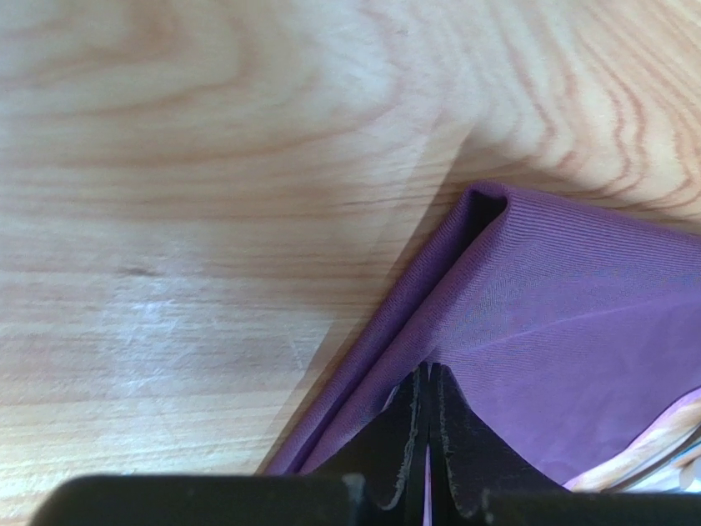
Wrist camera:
Can you tell how far the cloth at x=593, y=313 is from the camera? Approximately 17.7 centimeters
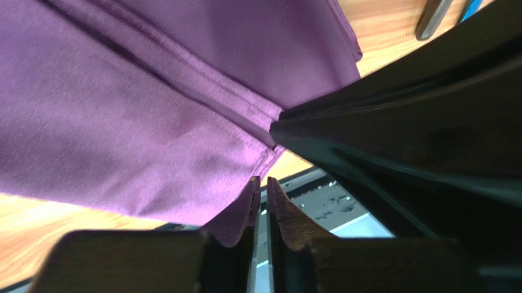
Can you tell how far the cloth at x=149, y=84 is from the camera? Approximately 11.8 centimeters
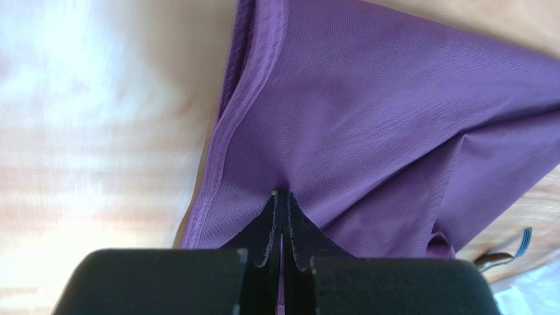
Can you tell how far the cloth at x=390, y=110 is from the camera? Approximately 13.2 centimeters
